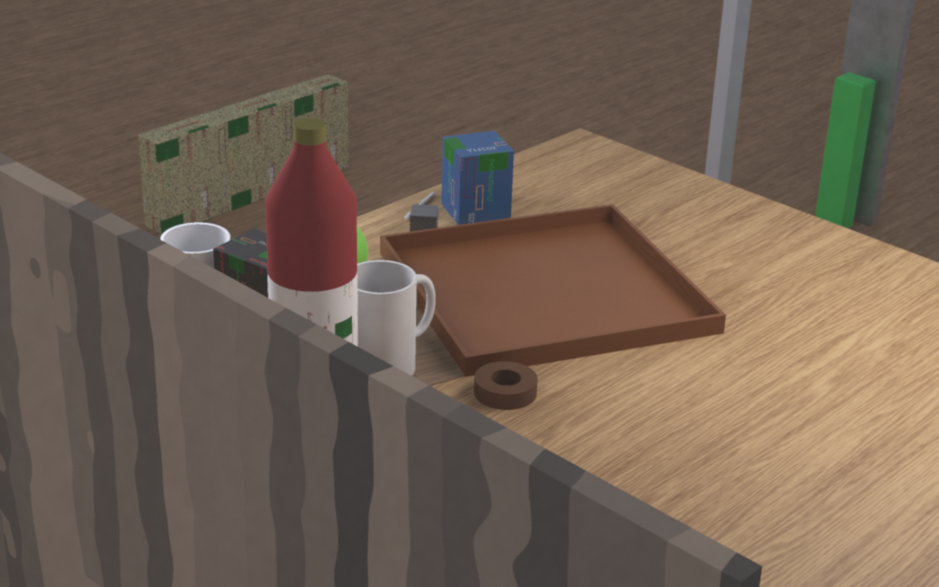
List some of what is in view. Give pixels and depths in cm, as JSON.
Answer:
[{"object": "tray", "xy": [551, 287], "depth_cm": 188.3}, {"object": "mug", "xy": [391, 311], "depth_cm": 164.2}]

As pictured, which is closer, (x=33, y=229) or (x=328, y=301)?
(x=33, y=229)

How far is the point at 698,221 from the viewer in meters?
2.06

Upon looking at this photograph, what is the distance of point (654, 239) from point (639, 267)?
0.288 ft

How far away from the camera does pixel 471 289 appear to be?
187.4 centimetres

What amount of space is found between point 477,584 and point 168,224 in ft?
9.31

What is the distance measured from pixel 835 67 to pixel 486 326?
3.40 meters

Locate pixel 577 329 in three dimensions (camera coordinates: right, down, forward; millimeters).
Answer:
(122, 40, 1798)

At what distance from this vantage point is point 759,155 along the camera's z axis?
4.30 metres

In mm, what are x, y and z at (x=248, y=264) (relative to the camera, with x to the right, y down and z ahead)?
(-229, -30, 1651)

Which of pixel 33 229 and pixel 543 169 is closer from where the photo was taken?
pixel 33 229

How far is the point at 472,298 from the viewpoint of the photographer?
1855 millimetres

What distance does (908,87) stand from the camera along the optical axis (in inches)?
188.37

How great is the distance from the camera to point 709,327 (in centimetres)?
179.4

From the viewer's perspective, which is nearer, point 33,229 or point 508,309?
point 33,229

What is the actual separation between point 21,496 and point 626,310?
0.71 meters

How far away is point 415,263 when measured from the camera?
1929 millimetres

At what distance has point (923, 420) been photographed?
165.8 cm
